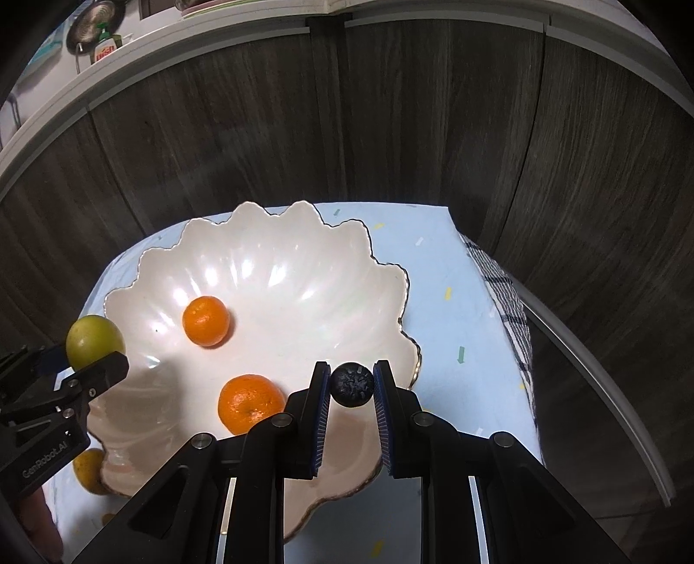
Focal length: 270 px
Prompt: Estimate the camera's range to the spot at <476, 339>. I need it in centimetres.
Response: 20.9

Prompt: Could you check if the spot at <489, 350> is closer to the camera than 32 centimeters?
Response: yes

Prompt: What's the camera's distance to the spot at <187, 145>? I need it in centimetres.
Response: 33.2

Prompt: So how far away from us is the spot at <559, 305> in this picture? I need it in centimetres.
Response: 25.8

